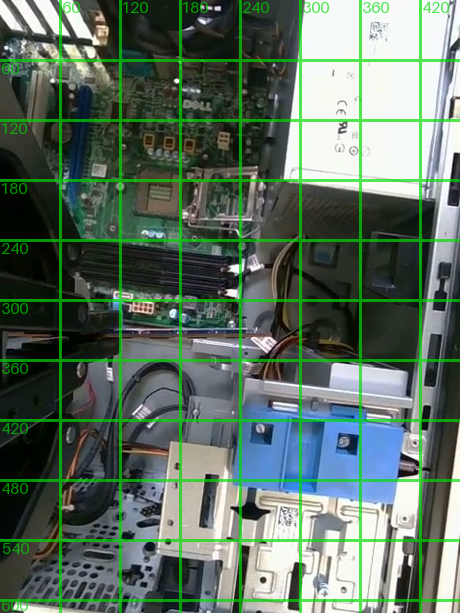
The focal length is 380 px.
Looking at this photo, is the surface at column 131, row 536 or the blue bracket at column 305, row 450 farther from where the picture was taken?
The surface at column 131, row 536
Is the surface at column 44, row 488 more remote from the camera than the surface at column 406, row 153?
No
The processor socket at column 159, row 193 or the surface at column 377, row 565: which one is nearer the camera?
The surface at column 377, row 565
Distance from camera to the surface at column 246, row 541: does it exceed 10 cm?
Yes
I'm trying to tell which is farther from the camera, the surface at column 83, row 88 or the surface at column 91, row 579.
The surface at column 83, row 88
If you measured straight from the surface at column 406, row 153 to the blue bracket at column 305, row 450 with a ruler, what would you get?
16 cm
